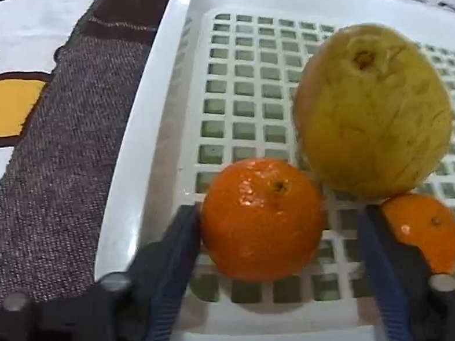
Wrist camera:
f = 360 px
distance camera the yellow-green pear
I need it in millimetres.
approximately 117 millimeters

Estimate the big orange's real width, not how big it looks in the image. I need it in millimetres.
approximately 42 millimeters

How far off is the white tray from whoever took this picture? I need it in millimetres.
approximately 132 millimeters

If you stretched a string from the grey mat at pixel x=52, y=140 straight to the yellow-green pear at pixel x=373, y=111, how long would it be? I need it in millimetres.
approximately 156 millimeters

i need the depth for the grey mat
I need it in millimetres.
approximately 159 millimeters

